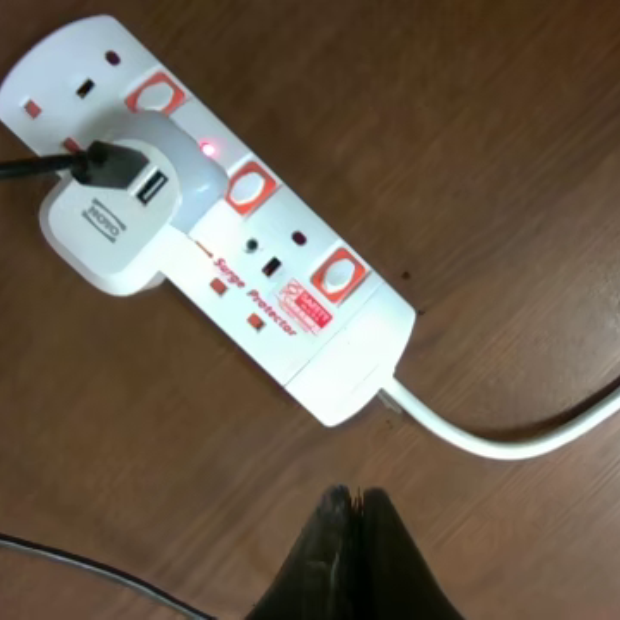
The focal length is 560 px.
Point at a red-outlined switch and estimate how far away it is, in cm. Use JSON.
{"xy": [336, 278], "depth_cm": 24.6}
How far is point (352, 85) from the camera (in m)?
0.266
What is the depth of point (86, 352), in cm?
27.3
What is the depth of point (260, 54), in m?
0.265
